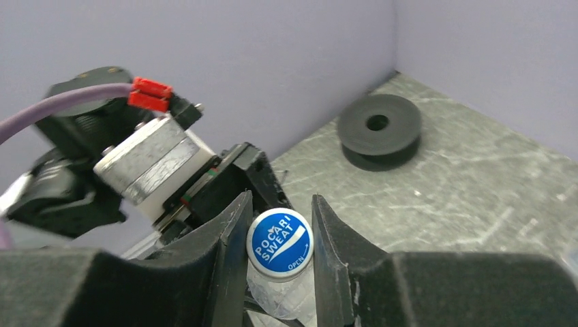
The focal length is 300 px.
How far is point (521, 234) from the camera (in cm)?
53.6
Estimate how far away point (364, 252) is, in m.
0.076
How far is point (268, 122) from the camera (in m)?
0.771
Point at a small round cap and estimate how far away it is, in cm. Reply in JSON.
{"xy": [279, 238], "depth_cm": 12.3}
